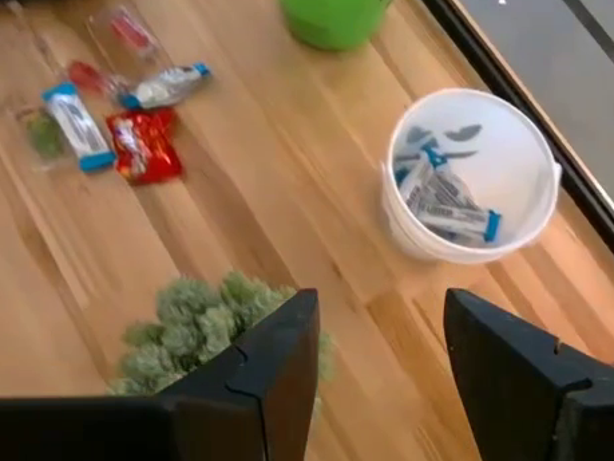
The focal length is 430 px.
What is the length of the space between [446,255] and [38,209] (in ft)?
1.234

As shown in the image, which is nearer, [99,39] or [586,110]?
[99,39]

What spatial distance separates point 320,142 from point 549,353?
0.418 metres

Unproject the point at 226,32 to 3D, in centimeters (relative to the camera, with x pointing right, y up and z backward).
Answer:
(-8.9, 22.2, -49.7)

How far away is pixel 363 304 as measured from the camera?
42.4 cm

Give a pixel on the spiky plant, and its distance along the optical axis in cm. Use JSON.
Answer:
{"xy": [199, 319], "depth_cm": 28.3}

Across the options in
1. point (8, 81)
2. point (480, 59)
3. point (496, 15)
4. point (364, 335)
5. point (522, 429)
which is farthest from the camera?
point (496, 15)

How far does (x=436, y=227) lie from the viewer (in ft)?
1.346

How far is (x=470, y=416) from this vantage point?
0.088 meters

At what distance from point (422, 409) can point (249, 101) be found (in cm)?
36.0

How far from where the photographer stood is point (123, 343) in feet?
1.317

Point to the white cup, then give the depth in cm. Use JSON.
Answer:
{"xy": [474, 172], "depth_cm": 43.5}

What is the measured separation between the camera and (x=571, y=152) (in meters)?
0.475

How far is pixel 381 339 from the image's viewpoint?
16.40 inches

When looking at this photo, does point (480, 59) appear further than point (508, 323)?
Yes

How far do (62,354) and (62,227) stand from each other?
0.379 ft

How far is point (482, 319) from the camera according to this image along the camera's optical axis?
0.271ft

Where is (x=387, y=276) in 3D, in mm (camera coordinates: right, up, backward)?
(82, -47, -434)

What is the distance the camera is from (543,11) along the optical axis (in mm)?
1654
